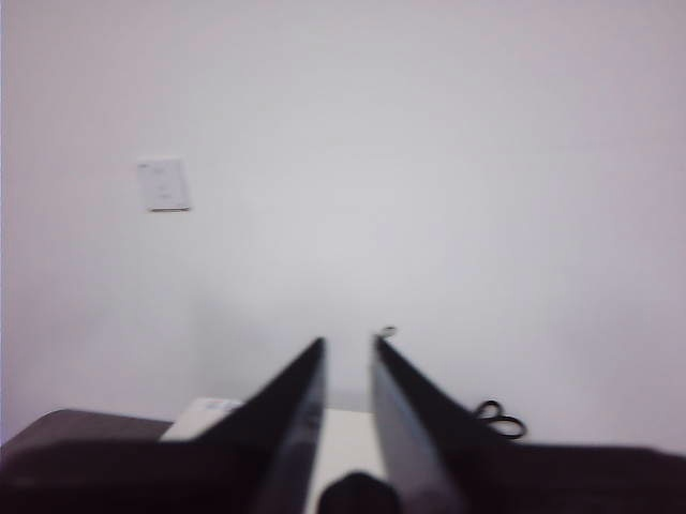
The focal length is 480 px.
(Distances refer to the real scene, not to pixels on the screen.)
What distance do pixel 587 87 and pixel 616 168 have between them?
0.390 ft

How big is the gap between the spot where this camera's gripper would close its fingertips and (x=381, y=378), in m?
0.01

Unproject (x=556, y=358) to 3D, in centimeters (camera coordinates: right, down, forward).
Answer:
(33.1, 16.7, 78.2)

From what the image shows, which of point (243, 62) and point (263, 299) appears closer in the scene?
point (243, 62)

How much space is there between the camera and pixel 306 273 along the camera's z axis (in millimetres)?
850

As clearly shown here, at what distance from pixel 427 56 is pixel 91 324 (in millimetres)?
849

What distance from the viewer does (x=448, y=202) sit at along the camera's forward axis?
74.6 centimetres

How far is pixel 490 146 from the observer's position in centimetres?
70.4

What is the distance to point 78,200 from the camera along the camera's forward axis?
3.022 feet

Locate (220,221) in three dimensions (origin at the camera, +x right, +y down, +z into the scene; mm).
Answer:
(-234, -61, 860)

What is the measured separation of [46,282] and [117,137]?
0.38m

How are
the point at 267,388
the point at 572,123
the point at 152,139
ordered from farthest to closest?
1. the point at 152,139
2. the point at 572,123
3. the point at 267,388

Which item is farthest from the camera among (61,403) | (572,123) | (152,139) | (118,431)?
(61,403)

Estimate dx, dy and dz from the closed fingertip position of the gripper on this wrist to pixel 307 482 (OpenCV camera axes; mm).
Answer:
(-11, 19, -19)

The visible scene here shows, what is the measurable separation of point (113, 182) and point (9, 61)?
10.89 inches

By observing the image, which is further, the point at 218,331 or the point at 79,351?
the point at 79,351

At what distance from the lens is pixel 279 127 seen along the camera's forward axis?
2.545 ft

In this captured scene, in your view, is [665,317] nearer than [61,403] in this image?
Yes

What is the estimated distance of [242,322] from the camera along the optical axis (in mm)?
921

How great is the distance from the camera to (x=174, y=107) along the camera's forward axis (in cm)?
81.0

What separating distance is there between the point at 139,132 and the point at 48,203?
10.56 inches

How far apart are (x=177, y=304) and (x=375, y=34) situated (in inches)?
24.08

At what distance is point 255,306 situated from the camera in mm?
901

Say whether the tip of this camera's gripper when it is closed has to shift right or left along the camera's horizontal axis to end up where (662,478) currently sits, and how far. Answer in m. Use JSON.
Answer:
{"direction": "right", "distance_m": 0.034}

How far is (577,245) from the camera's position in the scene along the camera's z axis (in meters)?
0.72

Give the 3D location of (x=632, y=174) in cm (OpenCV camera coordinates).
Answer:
(38.8, -11.2, 67.0)

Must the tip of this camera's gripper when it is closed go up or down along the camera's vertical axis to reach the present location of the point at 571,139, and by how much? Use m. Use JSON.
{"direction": "up", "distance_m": 0.191}
